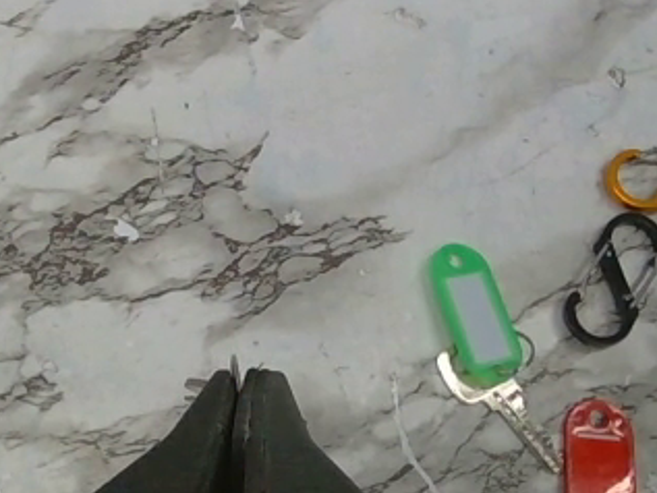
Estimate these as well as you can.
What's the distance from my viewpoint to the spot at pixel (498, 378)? Roughly 26.0 centimeters from the viewpoint.
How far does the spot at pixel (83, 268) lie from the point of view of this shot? Roughly 25.9 centimeters from the viewpoint.
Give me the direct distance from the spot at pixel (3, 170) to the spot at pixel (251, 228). About 8.5 centimeters, straight-line.
